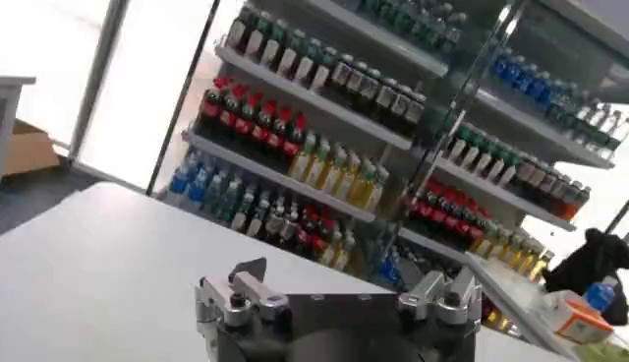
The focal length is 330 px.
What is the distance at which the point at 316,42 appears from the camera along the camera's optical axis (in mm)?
1301

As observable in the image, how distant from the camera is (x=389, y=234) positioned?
4.474 ft

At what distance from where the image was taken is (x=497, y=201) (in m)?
1.863

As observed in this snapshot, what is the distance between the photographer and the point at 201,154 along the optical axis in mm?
1535

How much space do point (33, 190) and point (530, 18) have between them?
2.513 metres

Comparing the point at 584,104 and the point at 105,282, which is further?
the point at 584,104

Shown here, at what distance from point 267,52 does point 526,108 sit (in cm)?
119.6

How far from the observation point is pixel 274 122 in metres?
1.338

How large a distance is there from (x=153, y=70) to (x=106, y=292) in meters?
1.733

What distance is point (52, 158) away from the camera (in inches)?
67.28

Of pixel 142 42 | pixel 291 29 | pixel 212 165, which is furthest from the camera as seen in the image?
pixel 142 42

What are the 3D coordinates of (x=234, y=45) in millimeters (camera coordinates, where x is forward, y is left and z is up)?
(1262, 317, 544)

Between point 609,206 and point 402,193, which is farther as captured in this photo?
point 609,206

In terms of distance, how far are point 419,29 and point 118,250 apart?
4.417 ft

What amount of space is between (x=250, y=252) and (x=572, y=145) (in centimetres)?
162.5

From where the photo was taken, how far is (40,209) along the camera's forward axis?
1471 mm

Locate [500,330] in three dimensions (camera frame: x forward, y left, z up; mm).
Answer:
(1655, -952, -744)

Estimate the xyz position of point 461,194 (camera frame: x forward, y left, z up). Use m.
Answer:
(1.574, -0.709, -0.044)

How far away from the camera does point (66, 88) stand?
179.1cm

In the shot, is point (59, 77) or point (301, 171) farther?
point (59, 77)

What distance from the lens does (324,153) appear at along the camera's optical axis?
1379 mm

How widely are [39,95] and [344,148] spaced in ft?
5.659

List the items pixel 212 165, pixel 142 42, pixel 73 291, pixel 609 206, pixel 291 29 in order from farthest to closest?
1. pixel 609 206
2. pixel 142 42
3. pixel 212 165
4. pixel 291 29
5. pixel 73 291
